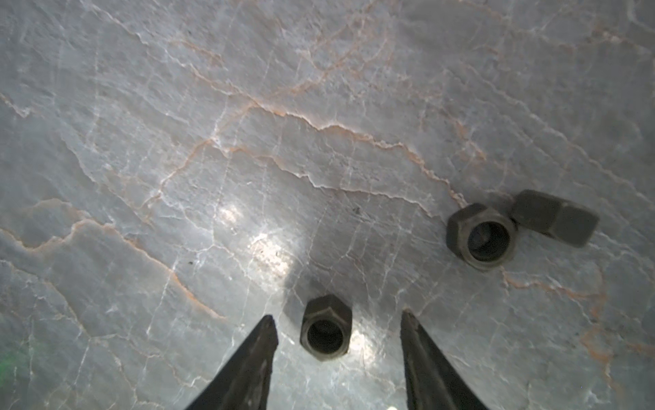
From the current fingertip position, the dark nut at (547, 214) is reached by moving 2.5 inches to the right, 2.0 inches up and 0.1 inches forward.
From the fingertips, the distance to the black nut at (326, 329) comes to 0.4 inches.
